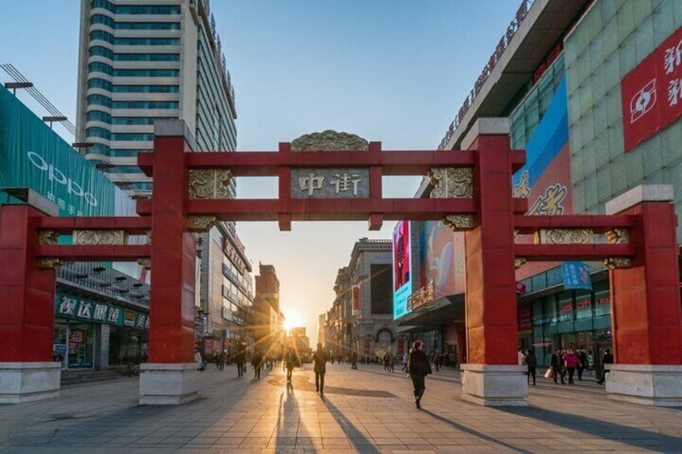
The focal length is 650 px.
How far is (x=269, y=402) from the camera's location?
17141 mm

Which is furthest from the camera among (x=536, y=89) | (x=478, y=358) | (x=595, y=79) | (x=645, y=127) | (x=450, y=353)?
(x=450, y=353)

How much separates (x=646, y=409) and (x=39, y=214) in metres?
16.7

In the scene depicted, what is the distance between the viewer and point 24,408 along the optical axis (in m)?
15.6

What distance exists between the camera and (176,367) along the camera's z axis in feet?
55.2

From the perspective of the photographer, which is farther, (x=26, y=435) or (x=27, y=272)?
(x=27, y=272)

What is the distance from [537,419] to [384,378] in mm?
20904

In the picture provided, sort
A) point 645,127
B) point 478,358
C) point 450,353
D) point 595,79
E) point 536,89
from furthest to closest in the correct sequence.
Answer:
point 450,353, point 536,89, point 595,79, point 645,127, point 478,358

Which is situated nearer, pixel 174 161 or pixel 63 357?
pixel 174 161

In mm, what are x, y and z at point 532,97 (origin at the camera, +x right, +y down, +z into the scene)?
(10328, -6972, 35219)

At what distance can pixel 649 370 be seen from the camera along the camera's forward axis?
16.2m

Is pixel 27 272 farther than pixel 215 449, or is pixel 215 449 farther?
pixel 27 272

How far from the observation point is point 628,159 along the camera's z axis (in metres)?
24.2

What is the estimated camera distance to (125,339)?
41.5 metres

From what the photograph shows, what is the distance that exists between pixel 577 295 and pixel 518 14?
14718 mm

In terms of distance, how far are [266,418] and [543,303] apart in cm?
2481

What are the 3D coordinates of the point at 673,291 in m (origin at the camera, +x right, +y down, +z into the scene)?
(8.52, 1.65, 16.75)

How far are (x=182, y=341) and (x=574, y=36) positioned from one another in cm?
2221

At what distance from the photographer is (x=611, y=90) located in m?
25.8

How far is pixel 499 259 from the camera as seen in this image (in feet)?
56.1

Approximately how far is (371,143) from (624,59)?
1248 centimetres

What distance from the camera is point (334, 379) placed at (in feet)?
101

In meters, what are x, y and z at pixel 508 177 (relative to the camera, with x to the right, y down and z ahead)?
(4.50, -1.34, 17.55)
